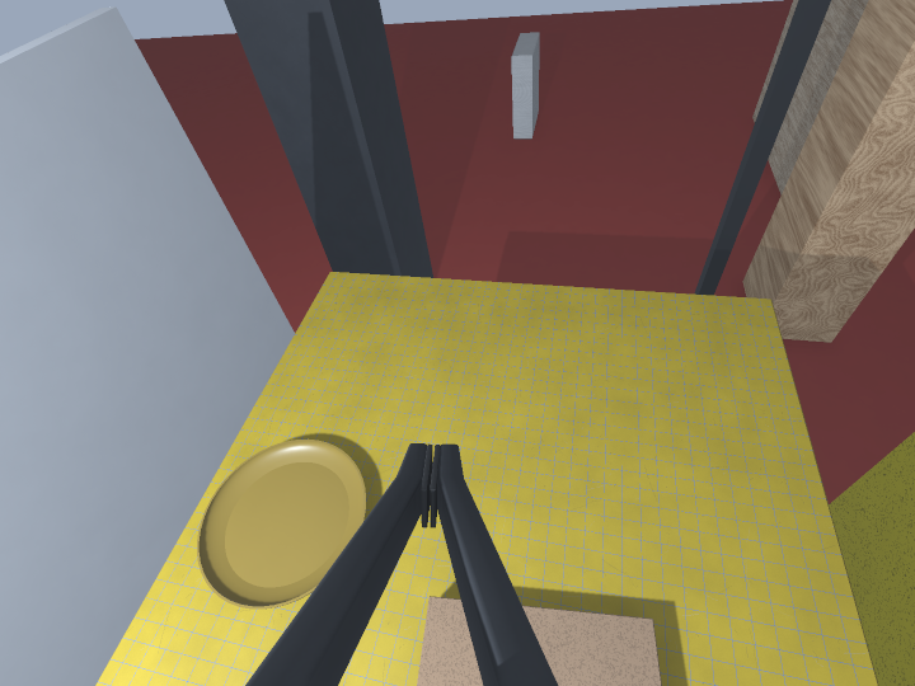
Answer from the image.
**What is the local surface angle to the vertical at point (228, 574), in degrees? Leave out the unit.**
69

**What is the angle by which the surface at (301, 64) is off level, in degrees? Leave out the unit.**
90

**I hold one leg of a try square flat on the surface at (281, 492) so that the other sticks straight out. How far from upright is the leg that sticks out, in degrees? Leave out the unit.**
0

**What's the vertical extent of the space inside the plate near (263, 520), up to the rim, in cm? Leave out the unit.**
1.3

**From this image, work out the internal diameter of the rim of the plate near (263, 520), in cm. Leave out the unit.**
15.9

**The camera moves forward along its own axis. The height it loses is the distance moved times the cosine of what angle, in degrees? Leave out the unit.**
41

